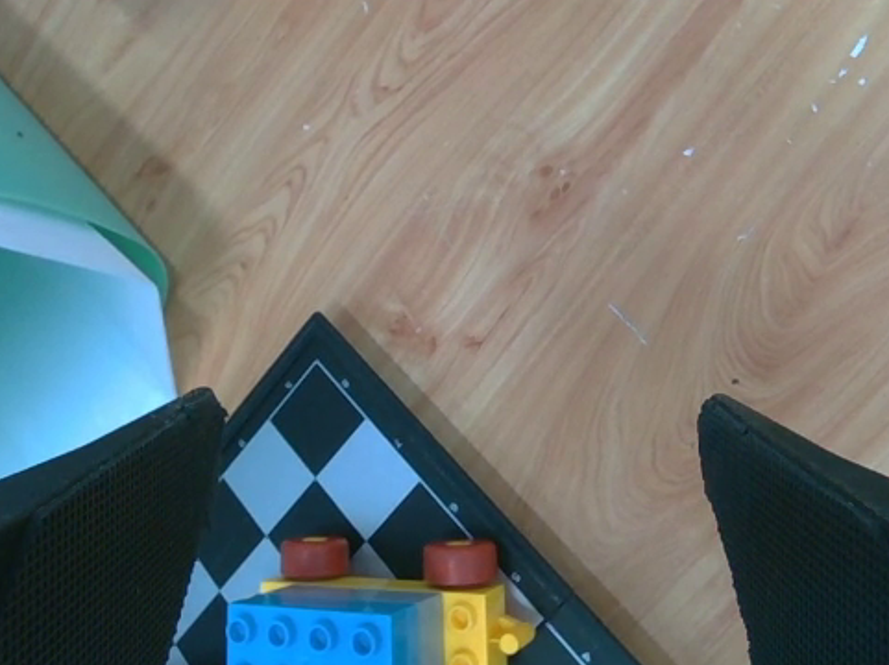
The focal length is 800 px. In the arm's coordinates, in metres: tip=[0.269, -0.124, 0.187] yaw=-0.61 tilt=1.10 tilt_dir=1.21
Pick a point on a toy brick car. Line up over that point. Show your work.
Toy brick car: at (352, 647)
Spot straight below the gripper: (657, 426)
Gap right in the picture ≈ -0.076 m
Gap up in the picture ≈ -0.070 m
Picture right, in the arm's axes = (cos(yaw), sin(yaw)) = (cos(-0.61), sin(-0.61)) = (0.820, -0.573)
Picture up, in the arm's axes = (-sin(yaw), cos(yaw)) = (0.573, 0.820)
Move = gap right · picture right + gap up · picture up = -0.076 · (0.820, -0.573) + (-0.070) · (0.573, 0.820) = (-0.102, -0.014) m
Target = tip + move = (0.269, -0.124) + (-0.102, -0.014) = (0.167, -0.138) m
Length of the move = √((-0.102)² + (-0.014)²) = 0.103 m
Lined up before moving (within 0.02 m)? 0.103 ≥ 0.02, so no
